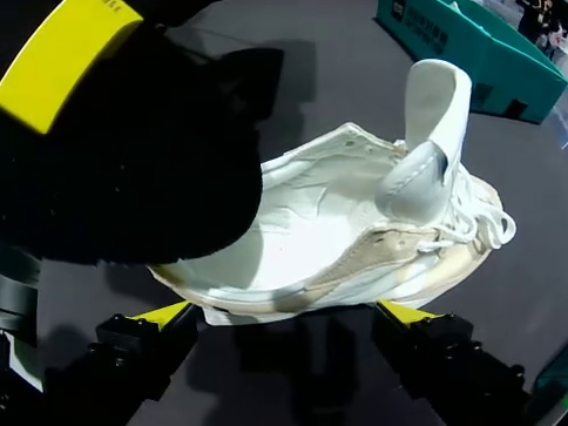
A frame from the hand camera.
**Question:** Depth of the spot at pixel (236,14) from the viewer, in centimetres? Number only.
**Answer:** 48.1

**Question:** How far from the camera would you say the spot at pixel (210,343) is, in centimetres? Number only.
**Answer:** 17.9

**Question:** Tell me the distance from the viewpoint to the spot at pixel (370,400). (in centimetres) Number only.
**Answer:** 15.0

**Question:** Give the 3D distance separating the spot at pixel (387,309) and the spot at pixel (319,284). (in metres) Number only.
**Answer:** 0.035

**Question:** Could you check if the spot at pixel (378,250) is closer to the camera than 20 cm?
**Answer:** Yep

